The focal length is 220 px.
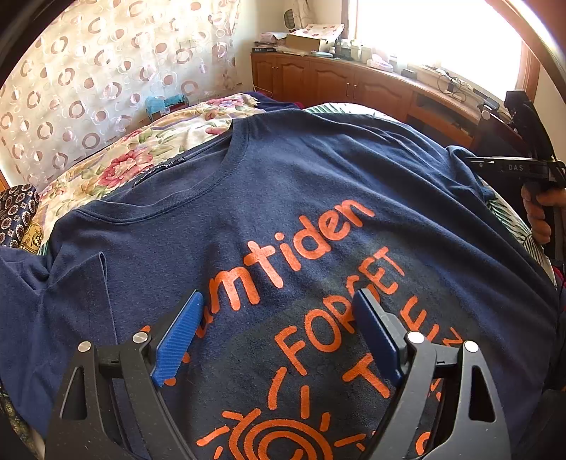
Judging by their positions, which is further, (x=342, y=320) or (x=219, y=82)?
(x=219, y=82)

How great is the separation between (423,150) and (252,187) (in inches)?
8.25

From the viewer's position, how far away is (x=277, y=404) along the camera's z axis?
84 mm

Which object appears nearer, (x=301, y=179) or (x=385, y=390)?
(x=385, y=390)

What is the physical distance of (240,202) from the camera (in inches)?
6.25

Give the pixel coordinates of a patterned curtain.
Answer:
[88,71]

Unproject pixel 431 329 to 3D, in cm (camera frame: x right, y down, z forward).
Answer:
(9.4, 5.5, 10.0)

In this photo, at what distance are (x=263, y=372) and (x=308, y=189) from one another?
12.9 cm

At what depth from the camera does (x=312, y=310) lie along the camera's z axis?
0.376 ft

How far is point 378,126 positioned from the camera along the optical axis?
222mm

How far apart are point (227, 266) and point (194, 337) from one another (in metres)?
0.047

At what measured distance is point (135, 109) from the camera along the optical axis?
1.191 metres

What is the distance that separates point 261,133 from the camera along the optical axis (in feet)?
0.703

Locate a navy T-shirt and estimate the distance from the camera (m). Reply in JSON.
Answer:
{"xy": [283, 170], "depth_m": 0.180}

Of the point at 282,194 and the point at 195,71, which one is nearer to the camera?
the point at 282,194

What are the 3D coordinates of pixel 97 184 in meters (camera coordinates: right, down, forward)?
(-0.683, -0.208, 0.604)

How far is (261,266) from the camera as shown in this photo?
0.129 metres

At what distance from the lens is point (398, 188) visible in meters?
0.166

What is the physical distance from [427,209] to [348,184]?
2.88 inches
